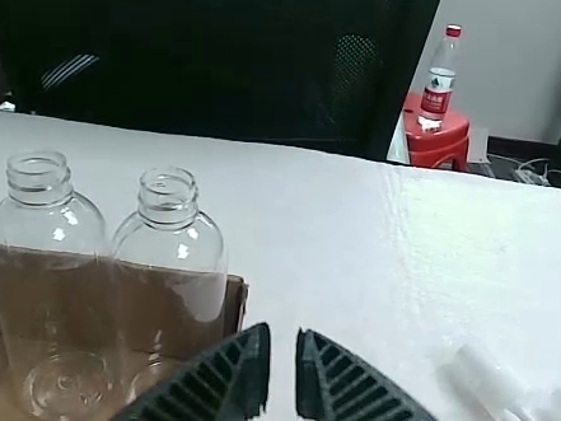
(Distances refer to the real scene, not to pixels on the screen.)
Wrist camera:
As the crow flies, the spot at pixel x=527, y=113 to the spot at pixel x=333, y=256 is 1634 millimeters.
The distance from the camera to the spot at pixel x=266, y=247 is 414 millimeters.
The range from the camera to the spot at pixel x=540, y=97 is 1796 millimeters.
As the crow flies, the spot at pixel x=138, y=12 to the spot at pixel x=533, y=117 is 1577 millimeters.
In this image, the depth of the spot at pixel x=138, y=12 is roughly 573 millimeters.
